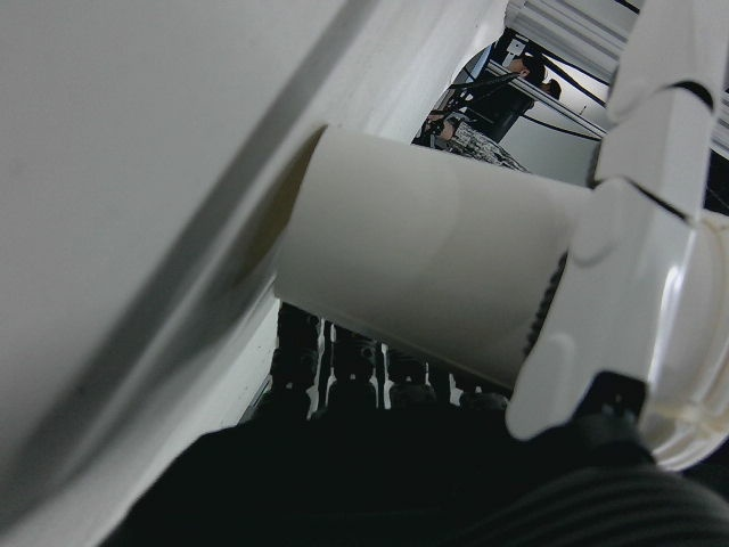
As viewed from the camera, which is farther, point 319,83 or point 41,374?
point 319,83

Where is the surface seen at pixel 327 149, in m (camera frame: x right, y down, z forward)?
(-0.009, -0.029, 0.120)

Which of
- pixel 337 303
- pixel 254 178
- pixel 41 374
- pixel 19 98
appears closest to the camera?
pixel 19 98

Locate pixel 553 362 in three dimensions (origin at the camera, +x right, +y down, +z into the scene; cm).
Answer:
(2.8, 1.3, 7.9)

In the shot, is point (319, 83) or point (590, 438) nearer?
point (590, 438)

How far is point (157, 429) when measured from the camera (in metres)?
0.14

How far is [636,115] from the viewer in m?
0.09

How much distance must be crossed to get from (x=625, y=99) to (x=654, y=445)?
63 millimetres

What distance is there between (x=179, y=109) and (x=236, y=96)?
0.045ft

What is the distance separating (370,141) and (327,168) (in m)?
0.01

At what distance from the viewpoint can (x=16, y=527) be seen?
0.292ft

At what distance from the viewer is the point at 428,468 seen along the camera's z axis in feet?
0.30

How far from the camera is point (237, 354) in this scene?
7.79 inches

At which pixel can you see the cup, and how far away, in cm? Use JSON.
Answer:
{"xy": [422, 256], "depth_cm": 11.3}

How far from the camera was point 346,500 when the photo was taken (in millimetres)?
88

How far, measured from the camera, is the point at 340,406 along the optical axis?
118 mm

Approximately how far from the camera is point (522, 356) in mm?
114

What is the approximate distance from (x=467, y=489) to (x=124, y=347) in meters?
0.06
